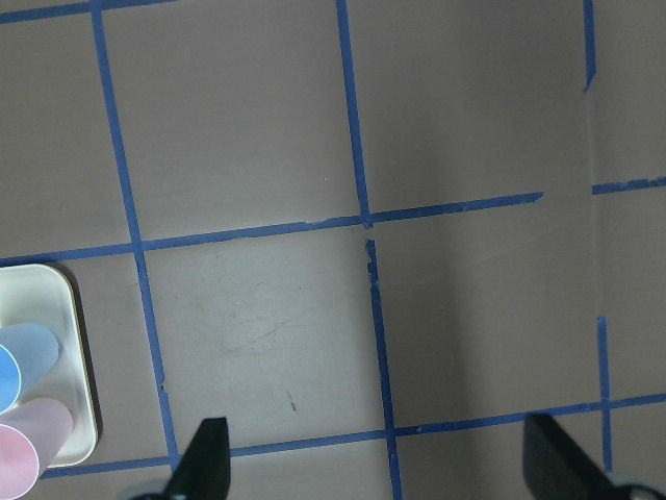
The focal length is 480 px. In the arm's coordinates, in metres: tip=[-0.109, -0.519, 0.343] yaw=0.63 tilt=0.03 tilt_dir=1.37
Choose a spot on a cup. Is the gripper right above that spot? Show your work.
Cup: at (35, 429)
Spot straight below the gripper: (342, 276)
Offset right in the picture ≈ -0.302 m
Offset up in the picture ≈ -0.135 m
Picture right, in the arm's axes = (cos(yaw), sin(yaw)) = (cos(0.63), sin(0.63)) = (0.808, 0.589)
Picture up, in the arm's axes = (-sin(yaw), cos(yaw)) = (-0.589, 0.808)
Move = offset right · picture right + offset up · picture up = -0.302 · (0.808, 0.589) + (-0.135) · (-0.589, 0.808) = (-0.165, -0.287) m
New position = tip + move = (-0.109, -0.519) + (-0.165, -0.287) = (-0.274, -0.806) m
Distance to move = √((-0.165)² + (-0.287)²) = 0.331 m
Lined up (within 0.02 m)? 0.331 ≥ 0.02, so no
